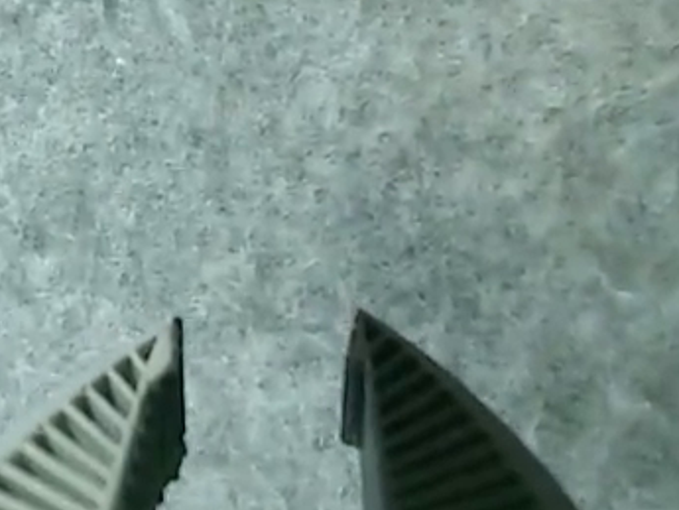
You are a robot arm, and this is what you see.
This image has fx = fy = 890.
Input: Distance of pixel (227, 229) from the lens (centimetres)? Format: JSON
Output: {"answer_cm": 16.6}
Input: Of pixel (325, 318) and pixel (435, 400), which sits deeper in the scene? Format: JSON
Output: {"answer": "pixel (325, 318)"}
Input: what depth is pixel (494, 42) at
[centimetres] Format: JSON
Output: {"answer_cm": 16.1}
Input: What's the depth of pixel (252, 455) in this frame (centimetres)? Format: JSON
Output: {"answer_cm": 16.5}
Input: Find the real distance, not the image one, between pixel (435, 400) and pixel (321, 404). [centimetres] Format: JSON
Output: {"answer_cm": 5.2}
